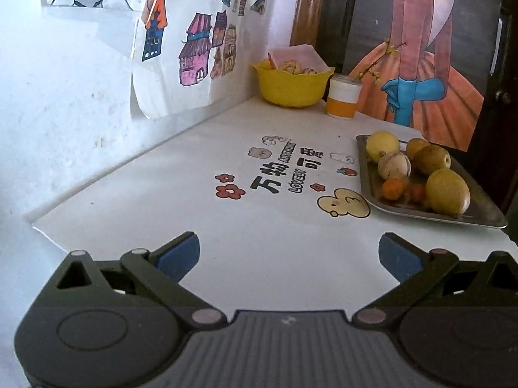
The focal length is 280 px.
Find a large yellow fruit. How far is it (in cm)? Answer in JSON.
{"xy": [382, 142], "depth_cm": 41.5}
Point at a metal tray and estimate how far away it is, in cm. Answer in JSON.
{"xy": [483, 212], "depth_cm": 31.8}
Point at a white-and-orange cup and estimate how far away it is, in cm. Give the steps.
Location: (344, 91)
Edges: (328, 93), (357, 100)
Size in the image = sqrt((357 - 328)^2 + (100 - 93)^2) = 30 px
True size ≈ 7.4 cm
Depth = focal length * true size / size in the image = 280 * 7.4 / 30 = 69.1 cm
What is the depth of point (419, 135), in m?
0.70
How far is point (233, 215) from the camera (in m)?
0.25
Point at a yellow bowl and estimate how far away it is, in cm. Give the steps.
Location: (283, 89)
Edges: (258, 81), (325, 89)
Size in the image = sqrt((325 - 258)^2 + (89 - 81)^2) = 67 px
True size ≈ 16.5 cm
Depth = focal length * true size / size in the image = 280 * 16.5 / 67 = 69.0 cm
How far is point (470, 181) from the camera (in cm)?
39.4
